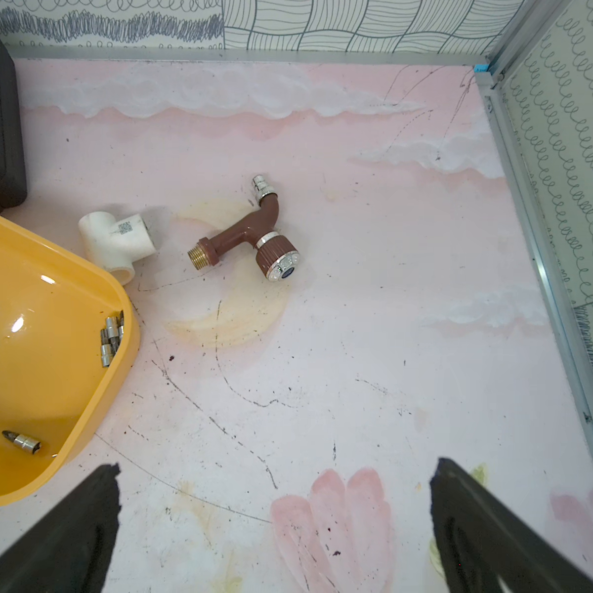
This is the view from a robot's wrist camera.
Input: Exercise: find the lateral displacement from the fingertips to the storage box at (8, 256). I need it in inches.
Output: Left by 10.1 in
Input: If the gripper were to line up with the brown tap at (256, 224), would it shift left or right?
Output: Left
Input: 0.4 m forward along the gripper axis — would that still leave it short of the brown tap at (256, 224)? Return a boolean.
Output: False
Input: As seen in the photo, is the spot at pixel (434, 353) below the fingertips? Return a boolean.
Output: False
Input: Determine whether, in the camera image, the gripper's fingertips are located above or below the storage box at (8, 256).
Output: Below
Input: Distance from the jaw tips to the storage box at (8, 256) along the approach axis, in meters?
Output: 0.233 m
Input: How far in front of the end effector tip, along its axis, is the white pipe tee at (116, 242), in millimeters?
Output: 220 mm
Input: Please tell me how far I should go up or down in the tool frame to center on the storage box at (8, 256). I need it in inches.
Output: Down by 1.1 in
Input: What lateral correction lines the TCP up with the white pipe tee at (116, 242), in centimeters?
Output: Left by 14.2 cm
